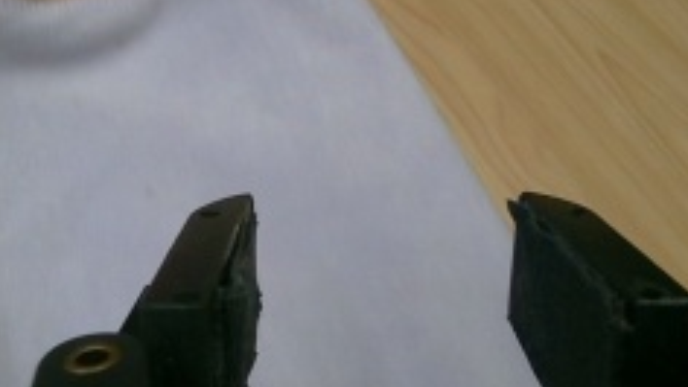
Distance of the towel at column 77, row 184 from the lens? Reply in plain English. 229 millimetres from the camera.
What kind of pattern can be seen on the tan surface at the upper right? It has streaky lines that look like wood grain.
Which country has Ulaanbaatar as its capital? Mongolia
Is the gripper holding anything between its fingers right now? No, its fingers are open with nothing held between them.
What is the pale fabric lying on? A wood-look surface
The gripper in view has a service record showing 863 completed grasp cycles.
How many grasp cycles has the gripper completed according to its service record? 863 cycles
